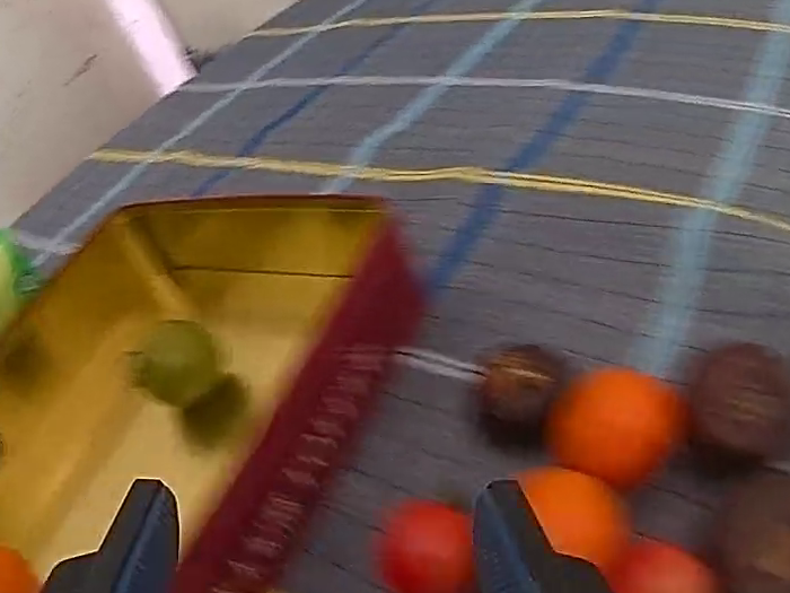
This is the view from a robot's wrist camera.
If this photo were rotated 180 degrees, which side of the green fruit at pixel (180,368) would the orange at pixel (612,425) be on: left or right? -> left
A vertical line starts at the photo's centre and slides sideways. To reach a side edge without ever crossing the green fruit at pixel (180,368), which way should it slide, left or right? -> right
